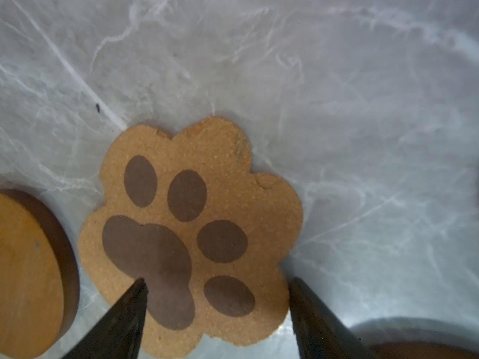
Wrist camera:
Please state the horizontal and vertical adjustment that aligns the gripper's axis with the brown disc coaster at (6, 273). Shift 138 mm to the left and 25 mm down.
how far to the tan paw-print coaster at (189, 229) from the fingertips About 30 mm.
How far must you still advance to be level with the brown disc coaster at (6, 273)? That'd be 32 mm.
